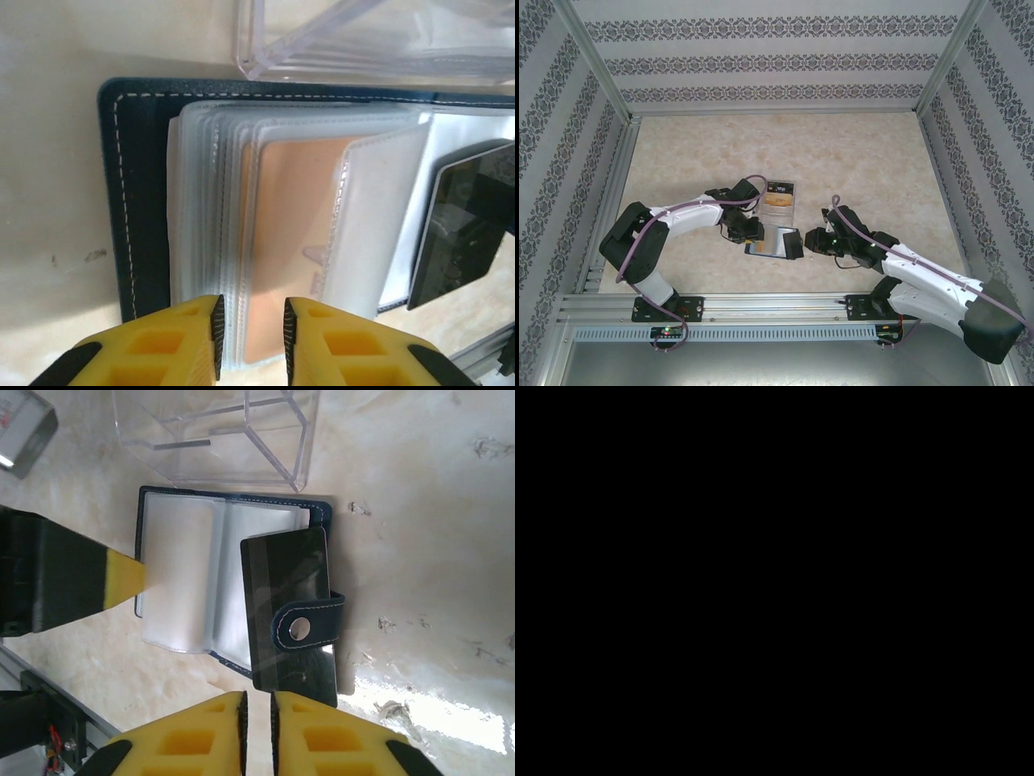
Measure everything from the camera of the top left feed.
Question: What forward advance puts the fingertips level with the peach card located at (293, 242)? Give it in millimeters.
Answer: 11 millimeters

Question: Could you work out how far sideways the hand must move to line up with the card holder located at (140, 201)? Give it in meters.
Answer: left by 0.030 meters

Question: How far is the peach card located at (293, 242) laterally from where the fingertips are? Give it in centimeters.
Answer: right by 1.2 centimeters

